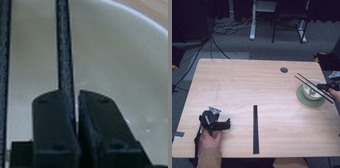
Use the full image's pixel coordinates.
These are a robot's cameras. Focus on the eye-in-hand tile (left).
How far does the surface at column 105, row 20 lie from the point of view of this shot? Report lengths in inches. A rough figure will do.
6 in.
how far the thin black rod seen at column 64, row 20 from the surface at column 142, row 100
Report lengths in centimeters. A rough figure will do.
6 cm.
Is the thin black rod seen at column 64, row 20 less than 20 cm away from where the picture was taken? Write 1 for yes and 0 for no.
1
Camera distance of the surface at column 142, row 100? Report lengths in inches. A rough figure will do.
7 in.
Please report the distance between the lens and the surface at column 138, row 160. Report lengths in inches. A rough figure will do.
3 in.
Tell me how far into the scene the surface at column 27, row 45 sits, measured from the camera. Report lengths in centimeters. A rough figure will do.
16 cm.
